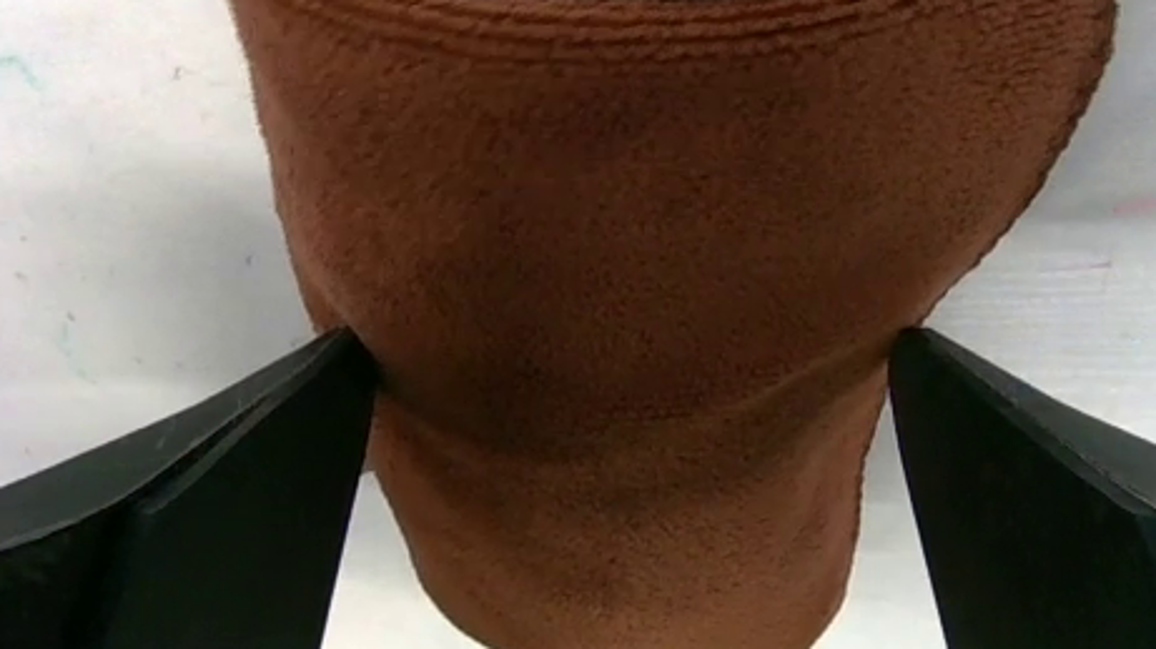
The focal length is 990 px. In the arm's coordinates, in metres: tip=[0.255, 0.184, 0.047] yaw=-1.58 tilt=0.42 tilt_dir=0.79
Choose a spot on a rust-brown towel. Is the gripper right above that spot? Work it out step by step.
Rust-brown towel: pixel (650, 119)
Going straight down, the gripper lands at: (630, 352)
Error right in the image ≈ 0.010 m
Error up in the image ≈ 0.051 m
Image right, in the arm's axes = (cos(yaw), sin(yaw)) = (cos(-1.58), sin(-1.58)) = (-0.009, -1.000)
Image up, in the arm's axes = (-sin(yaw), cos(yaw)) = (1.000, -0.009)
Move = error right * image right + error up * image up = 0.010 * (-0.009, -1.000) + 0.051 * (1.000, -0.009) = (0.051, -0.010) m
Target = tip + move = (0.255, 0.184) + (0.051, -0.010) = (0.306, 0.174) m
Length of the move = sqrt(0.051^2 + (-0.010)^2) = 0.052 m
Lined up (within 0.02 m)? 0.052 >= 0.02, so no
